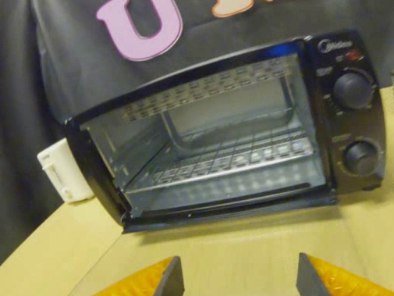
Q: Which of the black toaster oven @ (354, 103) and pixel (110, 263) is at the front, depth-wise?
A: the black toaster oven @ (354, 103)
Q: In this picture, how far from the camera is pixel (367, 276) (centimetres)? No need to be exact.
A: 15 cm
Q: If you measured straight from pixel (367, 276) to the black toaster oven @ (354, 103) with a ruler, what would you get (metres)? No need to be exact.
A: 0.17 m
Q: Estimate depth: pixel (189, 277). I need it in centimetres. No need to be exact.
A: 23 cm
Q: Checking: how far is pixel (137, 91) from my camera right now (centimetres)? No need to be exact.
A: 25 cm
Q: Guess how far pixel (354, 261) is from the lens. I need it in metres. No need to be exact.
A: 0.17 m
